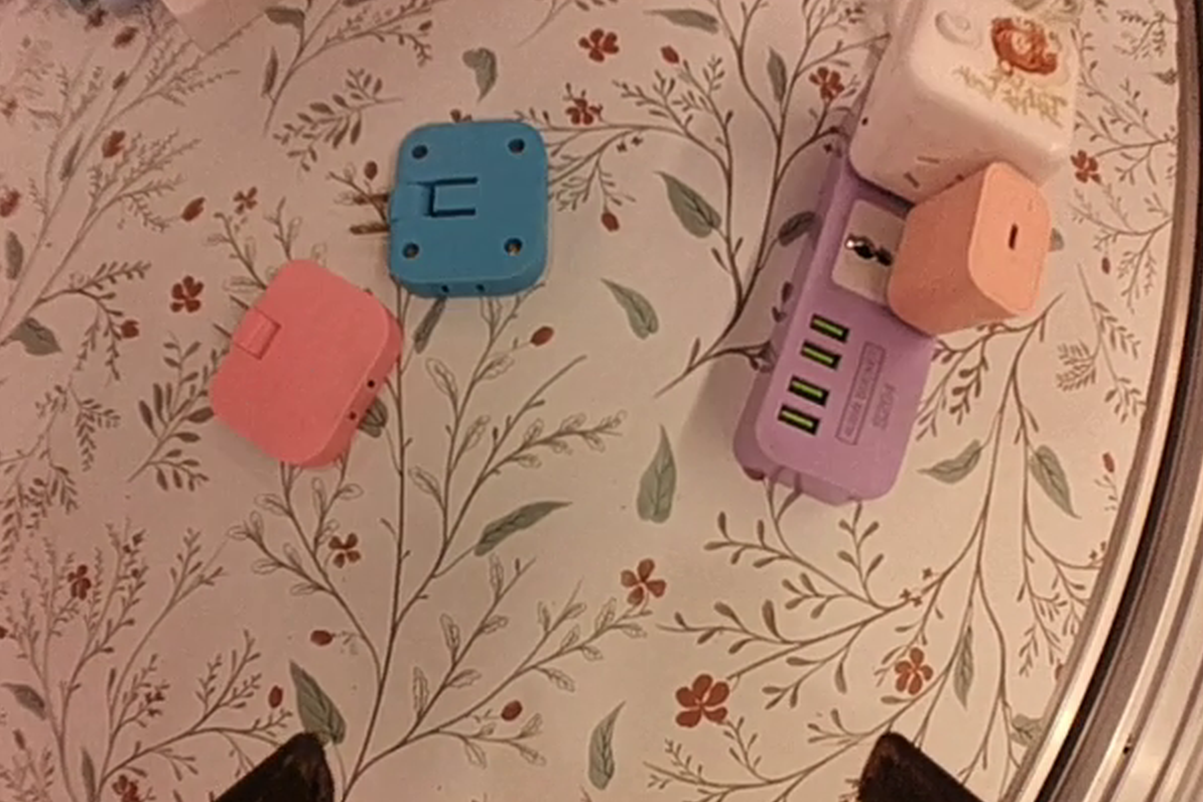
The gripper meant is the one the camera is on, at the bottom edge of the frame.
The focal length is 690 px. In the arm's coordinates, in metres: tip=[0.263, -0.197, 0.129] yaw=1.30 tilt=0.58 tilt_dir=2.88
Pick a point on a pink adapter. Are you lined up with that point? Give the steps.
Pink adapter: at (311, 355)
Where the gripper would land: (597, 643)
Gap right in the image ≈ -0.098 m
Gap up in the image ≈ 0.094 m
Image right, in the arm's axes = (cos(yaw), sin(yaw)) = (cos(1.30), sin(1.30)) = (0.267, 0.964)
Image up, in the arm's axes = (-sin(yaw), cos(yaw)) = (-0.964, 0.267)
Move = gap right × image right + gap up × image up = -0.098 × (0.267, 0.964) + 0.094 × (-0.964, 0.267) = (-0.117, -0.069) m
Target = tip + move = (0.263, -0.197) + (-0.117, -0.069) = (0.146, -0.266) m
Distance to move = √((-0.117)² + (-0.069)²) = 0.136 m
Lined up (within 0.02 m)? 0.136 ≥ 0.02, so no
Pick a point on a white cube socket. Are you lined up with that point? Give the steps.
White cube socket: at (974, 83)
Where the gripper would land: (597, 643)
Gap right in the image ≈ 0.103 m
Gap up in the image ≈ 0.154 m
Image right, in the arm's axes = (cos(yaw), sin(yaw)) = (cos(1.30), sin(1.30)) = (0.267, 0.964)
Image up, in the arm's axes = (-sin(yaw), cos(yaw)) = (-0.964, 0.267)
Move = gap right × image right + gap up × image up = 0.103 × (0.267, 0.964) + 0.154 × (-0.964, 0.267) = (-0.121, 0.140) m
Target = tip + move = (0.263, -0.197) + (-0.121, 0.140) = (0.142, -0.057) m
Distance to move = √((-0.121)² + 0.140²) = 0.185 m
Lined up (within 0.02 m)? 0.185 ≥ 0.02, so no
